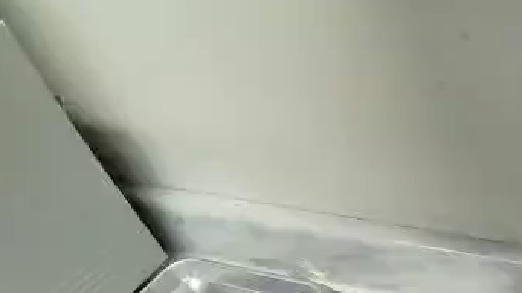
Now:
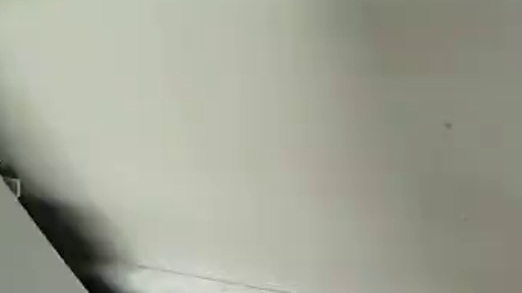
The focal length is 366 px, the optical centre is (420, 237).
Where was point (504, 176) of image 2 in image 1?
[514, 86]
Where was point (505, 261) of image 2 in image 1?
[513, 172]
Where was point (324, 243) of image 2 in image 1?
[347, 159]
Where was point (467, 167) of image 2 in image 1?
[481, 78]
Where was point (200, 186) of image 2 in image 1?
[232, 106]
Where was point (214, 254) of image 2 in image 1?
[245, 174]
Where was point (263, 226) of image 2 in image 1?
[291, 144]
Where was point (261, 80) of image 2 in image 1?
out of view
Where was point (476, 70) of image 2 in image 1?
out of view
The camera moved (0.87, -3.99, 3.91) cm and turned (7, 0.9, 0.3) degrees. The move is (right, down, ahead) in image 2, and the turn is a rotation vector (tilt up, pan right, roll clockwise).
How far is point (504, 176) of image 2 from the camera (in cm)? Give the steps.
Match in image 1: (514, 86)
Lens distortion: small
Corrected for the turn = (514, 86) rotated by (-7, -0.9, -0.3) degrees = (504, 136)
Shift in y = 136 − 176 = -40 px
Pixels from centre = 136 − 237 = -101 px
Depth = (focal length × move down − pixels from centre × move ahead) / shift = (366 × (-3.99) − (-101) × 3.91) / (-40) = (-1460.34 − (-394.91)) / (-40) = -1065.43 / (-40) = 26.6 cm
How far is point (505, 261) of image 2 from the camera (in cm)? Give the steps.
Match in image 1: (513, 172)
Lens distortion: small
Corrected for the turn = (513, 172) rotated by (-7, -0.9, -0.3) degrees = (505, 217)
Shift in y = 217 − 261 = -44 px
Pixels from centre = 217 − 237 = -20 px
Depth = (focal length × move down − pixels from centre × move ahead) / shift = (366 × (-3.99) − (-20) × 3.91) / (-44) = (-1460.34 − (-78.2)) / (-44) = -1382.14 / (-44) = 31.4 cm
